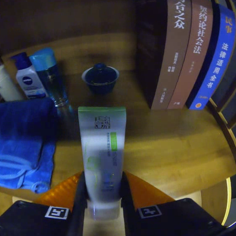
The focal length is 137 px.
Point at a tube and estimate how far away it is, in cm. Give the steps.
Location: (102, 149)
Endpoints: (83, 163), (123, 163)
Size in the image = 123 - 83 = 40 px
Real size ≈ 3.4 cm
Depth = focal length × real size / size in the image = 137 × 3.4 / 40 = 11.6 cm
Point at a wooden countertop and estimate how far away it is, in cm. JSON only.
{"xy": [171, 145], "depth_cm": 20.2}
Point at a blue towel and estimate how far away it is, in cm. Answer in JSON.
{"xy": [9, 141], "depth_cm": 15.8}
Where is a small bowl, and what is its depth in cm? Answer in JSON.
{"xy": [100, 79], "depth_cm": 27.1}
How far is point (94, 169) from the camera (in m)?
0.110
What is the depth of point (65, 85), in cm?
33.0
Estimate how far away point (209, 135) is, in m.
0.202
